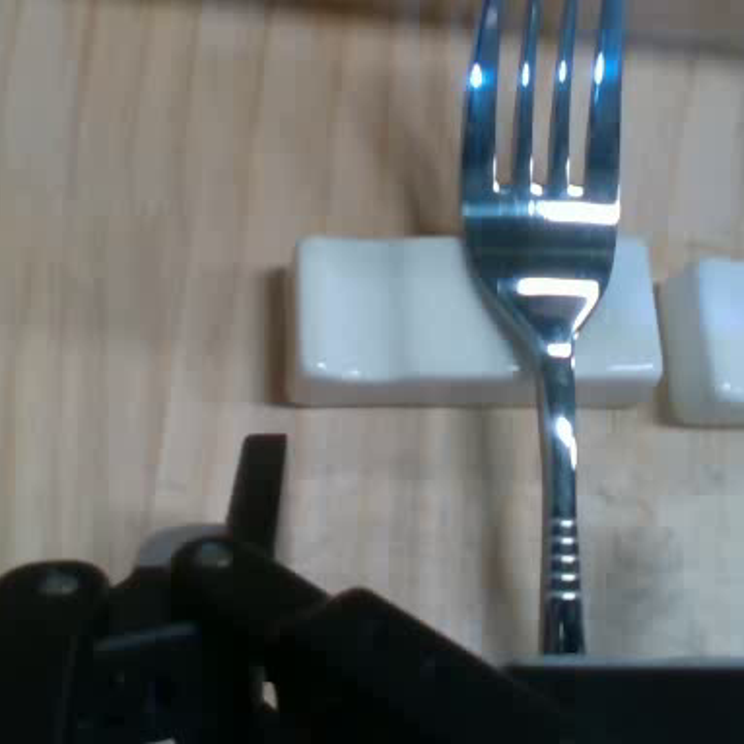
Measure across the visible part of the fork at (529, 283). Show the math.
Real size ~ 2.5 cm
Endpoints: (478, 282), (604, 285)
Size in pixels = sqrt((604 - 478)**2 + (285 - 282)**2) = 126 px
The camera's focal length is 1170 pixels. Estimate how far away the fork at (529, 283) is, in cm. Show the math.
Distance from the camera = focal length * real size / size in pixels = 1170 * 2.5 / 126 = 23.2 cm
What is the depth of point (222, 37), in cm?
27.7
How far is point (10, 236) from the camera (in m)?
0.25
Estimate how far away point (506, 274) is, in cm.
23.6
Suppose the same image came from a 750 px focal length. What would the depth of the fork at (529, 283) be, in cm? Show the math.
Distance from the camera = focal length * real size / size in pixels = 750 * 2.5 / 126 = 14.9 cm
